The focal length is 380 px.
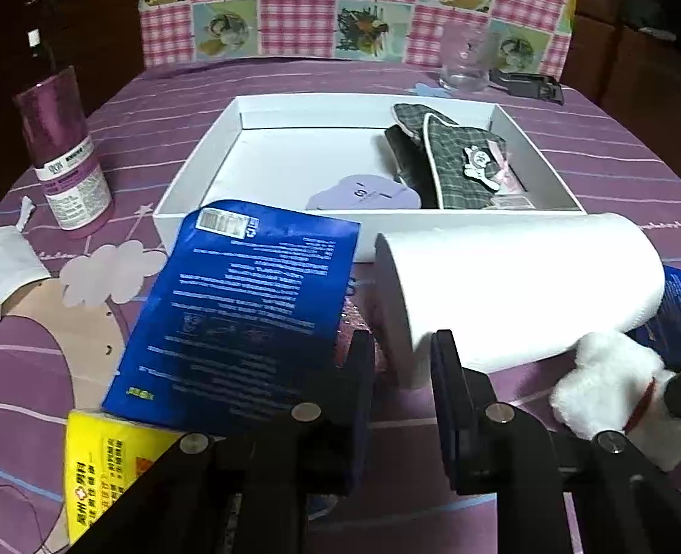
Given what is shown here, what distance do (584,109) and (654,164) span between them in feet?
0.525

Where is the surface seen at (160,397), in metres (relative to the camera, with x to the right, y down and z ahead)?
(-0.078, 0.052, 0.142)

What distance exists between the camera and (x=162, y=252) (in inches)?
9.45

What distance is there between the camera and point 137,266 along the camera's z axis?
23.0 cm

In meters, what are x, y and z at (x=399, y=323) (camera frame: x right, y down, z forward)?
(0.023, 0.019, 0.148)

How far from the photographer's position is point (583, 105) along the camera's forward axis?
1.490ft

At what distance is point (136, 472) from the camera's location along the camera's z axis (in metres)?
0.114

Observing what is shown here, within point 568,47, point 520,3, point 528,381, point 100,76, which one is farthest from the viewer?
point 100,76

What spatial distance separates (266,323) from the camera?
0.161 metres

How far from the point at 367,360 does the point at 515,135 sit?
0.274 metres

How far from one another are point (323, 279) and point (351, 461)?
108 mm

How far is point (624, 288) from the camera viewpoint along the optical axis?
137 mm

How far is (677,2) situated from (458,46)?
515 mm

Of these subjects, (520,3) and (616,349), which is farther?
(520,3)

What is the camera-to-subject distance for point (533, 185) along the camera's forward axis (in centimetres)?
25.7

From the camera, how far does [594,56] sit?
19.30 inches

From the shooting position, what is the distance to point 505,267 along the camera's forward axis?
5.47 inches

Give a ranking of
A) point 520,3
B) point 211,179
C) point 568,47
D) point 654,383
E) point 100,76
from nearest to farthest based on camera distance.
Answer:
point 654,383
point 211,179
point 520,3
point 568,47
point 100,76

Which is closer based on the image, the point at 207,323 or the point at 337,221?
the point at 207,323

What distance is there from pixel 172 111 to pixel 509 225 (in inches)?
17.89

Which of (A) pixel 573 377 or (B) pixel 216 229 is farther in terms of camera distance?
(B) pixel 216 229

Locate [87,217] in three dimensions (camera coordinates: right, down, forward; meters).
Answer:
(-0.208, -0.042, 0.250)

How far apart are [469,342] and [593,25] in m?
0.699
